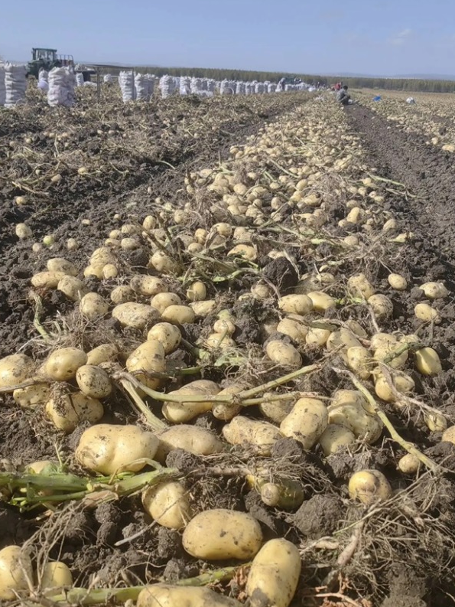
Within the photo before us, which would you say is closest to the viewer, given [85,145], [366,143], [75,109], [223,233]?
[223,233]

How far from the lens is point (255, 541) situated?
213cm

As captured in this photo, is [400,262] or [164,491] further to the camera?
[400,262]

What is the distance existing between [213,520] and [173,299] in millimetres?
2005

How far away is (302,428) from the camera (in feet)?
8.68

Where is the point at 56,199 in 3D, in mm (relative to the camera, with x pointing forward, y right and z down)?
(7713, -2376, -1446)

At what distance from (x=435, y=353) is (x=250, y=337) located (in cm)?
125

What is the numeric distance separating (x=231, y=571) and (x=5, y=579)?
0.80 metres

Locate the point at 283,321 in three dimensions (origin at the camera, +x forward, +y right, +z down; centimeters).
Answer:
(375, 38, 12)

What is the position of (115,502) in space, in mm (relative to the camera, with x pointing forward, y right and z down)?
(2382, -476, 841)

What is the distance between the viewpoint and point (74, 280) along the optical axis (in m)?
4.05

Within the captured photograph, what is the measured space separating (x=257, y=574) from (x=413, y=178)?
1066cm

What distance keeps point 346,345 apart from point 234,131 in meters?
14.8

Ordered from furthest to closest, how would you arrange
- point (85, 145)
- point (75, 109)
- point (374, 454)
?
point (75, 109) → point (85, 145) → point (374, 454)

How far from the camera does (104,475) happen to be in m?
2.47

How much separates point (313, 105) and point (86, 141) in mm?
24041

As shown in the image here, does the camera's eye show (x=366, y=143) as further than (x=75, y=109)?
No

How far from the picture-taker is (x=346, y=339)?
3.54m

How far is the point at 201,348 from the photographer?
3454 mm

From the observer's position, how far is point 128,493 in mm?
2294

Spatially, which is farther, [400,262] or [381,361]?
[400,262]

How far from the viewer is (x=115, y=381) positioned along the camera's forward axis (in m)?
2.97

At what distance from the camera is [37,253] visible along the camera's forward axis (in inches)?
211
